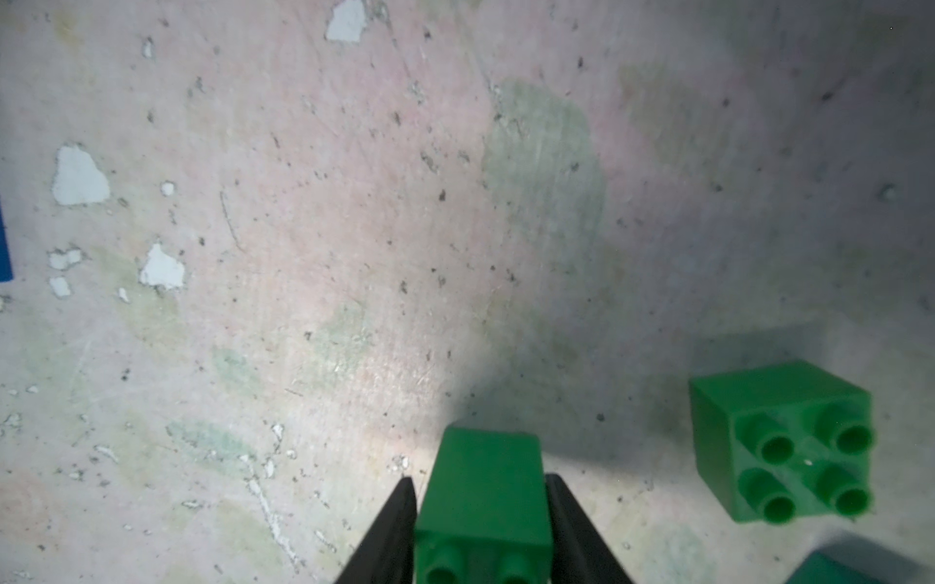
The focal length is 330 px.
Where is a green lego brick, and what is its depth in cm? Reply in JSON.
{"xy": [482, 524], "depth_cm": 7.0}
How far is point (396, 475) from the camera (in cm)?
11.7
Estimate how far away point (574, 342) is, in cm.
10.0
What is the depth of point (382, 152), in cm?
9.4
